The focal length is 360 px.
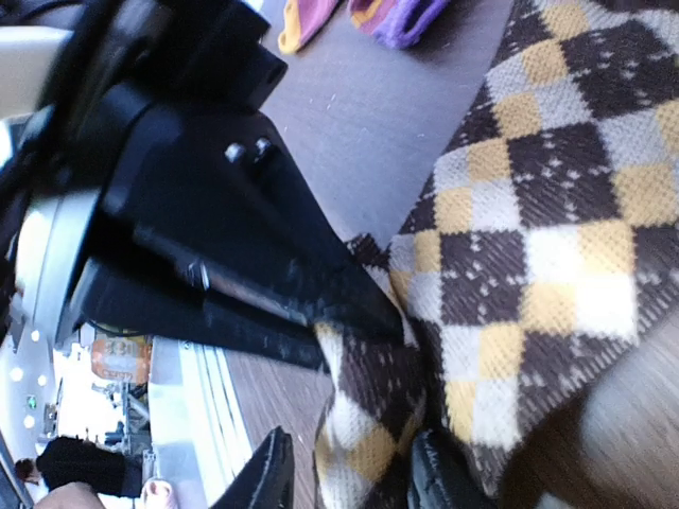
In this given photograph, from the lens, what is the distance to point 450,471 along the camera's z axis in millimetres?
62

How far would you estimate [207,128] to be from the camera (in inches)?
2.38

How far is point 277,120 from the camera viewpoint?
0.798ft

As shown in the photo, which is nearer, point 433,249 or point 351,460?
point 351,460

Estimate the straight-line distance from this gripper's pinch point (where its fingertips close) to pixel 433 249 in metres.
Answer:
0.059

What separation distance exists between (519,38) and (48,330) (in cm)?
14.6

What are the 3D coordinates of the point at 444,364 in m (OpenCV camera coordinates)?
(0.024, 0.027, 0.083)

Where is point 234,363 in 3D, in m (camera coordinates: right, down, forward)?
(-0.076, 0.077, 0.235)

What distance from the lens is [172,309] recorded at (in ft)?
0.226

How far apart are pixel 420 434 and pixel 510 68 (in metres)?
0.097

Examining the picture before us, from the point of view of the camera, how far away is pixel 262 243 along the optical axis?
66 mm

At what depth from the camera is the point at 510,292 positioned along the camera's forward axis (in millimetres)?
73

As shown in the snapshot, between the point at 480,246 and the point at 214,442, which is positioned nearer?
the point at 480,246

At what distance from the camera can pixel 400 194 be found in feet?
0.400

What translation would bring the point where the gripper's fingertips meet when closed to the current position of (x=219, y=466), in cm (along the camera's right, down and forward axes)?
(-10.0, 11.2, 14.3)

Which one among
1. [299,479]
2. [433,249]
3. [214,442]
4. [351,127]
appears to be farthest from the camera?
[214,442]

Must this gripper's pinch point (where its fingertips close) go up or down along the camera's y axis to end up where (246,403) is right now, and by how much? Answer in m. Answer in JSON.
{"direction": "down", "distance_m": 0.041}

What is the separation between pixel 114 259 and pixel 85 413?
3.464m

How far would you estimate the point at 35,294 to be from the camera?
0.064 metres

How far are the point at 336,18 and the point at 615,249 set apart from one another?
0.212 metres

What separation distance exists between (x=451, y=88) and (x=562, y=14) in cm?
4.6

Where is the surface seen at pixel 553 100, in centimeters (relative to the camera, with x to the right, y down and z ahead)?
(4.9, -3.6, 7.0)

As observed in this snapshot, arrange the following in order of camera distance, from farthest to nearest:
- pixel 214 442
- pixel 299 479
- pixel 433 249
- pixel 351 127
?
pixel 214 442 > pixel 351 127 > pixel 433 249 > pixel 299 479

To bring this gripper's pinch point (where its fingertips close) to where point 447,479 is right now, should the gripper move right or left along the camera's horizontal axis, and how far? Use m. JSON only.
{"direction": "right", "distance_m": 0.019}

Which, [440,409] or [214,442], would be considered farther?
[214,442]

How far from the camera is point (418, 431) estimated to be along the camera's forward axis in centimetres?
8.0
